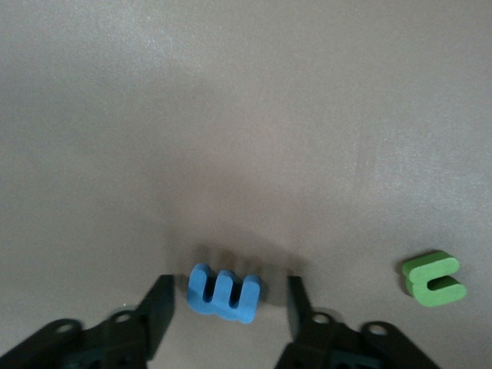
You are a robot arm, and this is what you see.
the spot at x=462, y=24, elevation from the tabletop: 0 inches
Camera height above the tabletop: 6 inches
